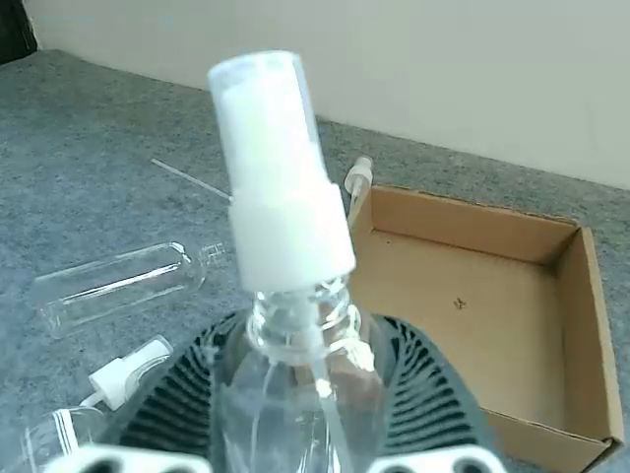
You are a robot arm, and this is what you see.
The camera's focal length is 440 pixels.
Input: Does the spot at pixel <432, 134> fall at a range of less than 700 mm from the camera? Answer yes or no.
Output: yes
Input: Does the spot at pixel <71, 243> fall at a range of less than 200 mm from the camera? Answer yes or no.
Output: no
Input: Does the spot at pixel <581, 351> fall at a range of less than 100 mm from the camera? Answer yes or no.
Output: no
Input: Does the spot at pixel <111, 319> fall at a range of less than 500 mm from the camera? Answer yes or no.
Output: yes
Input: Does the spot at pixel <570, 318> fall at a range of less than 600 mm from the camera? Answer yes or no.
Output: yes
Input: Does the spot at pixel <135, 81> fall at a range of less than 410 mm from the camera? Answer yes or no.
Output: no
